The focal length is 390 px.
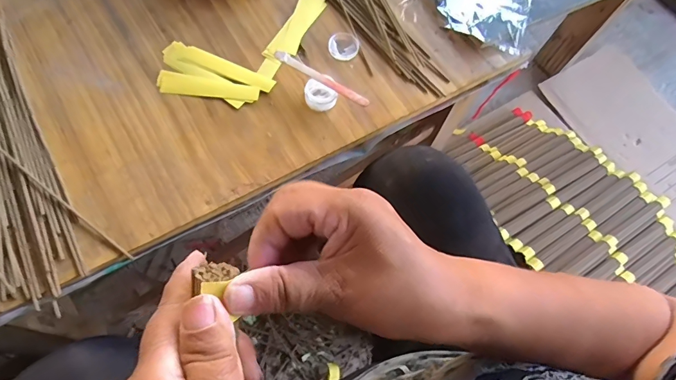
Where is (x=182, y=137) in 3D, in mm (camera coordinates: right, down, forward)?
(-169, -57, 429)

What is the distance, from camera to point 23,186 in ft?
1.251

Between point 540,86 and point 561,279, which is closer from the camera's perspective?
point 561,279

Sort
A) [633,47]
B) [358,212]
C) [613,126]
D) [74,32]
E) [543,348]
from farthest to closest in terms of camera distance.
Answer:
[633,47] → [613,126] → [74,32] → [543,348] → [358,212]

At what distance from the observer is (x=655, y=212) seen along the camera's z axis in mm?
746

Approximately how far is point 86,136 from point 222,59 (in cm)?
17.1

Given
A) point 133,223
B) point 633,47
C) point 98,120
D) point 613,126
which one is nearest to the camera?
point 133,223

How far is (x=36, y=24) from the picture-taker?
465mm

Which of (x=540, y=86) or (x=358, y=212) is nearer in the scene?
(x=358, y=212)

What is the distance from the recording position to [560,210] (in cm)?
73.5

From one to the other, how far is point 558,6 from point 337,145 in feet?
1.224

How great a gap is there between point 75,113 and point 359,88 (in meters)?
0.316

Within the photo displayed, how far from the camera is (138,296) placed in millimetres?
767

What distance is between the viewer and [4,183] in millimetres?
380

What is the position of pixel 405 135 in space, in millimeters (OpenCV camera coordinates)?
(115, -93, 678)

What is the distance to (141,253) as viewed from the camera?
37.8 cm

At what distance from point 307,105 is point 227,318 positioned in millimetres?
327

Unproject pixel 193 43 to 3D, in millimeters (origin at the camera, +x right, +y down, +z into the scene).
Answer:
(-177, -179, 482)

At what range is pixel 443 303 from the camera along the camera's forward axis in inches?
7.34

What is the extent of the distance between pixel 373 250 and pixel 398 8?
1.452 feet

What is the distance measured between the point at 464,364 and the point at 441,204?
195mm

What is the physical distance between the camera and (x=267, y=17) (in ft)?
1.671

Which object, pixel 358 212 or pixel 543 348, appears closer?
pixel 358 212
